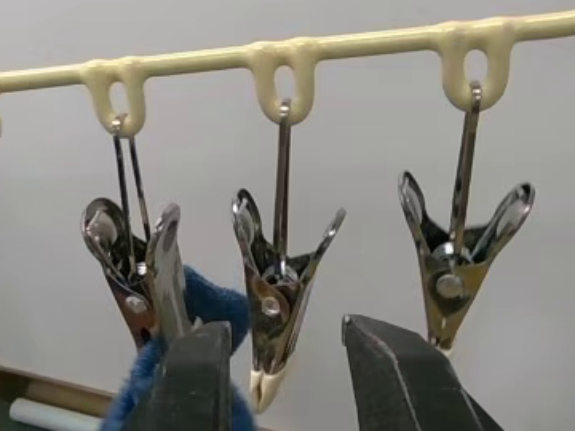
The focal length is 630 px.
By what amount is point [3, 82] deeper than point [221, 420]? A rough figure will do. Answer in a sentence. I'd say 13 centimetres.
For this image, is the camera closer to point [412, 372] or not, when compared with point [511, 200]? Yes or no? yes
How far from point [368, 371] is point [221, 420]? A rough figure will do. Answer in a sentence. The distance is about 3 centimetres.
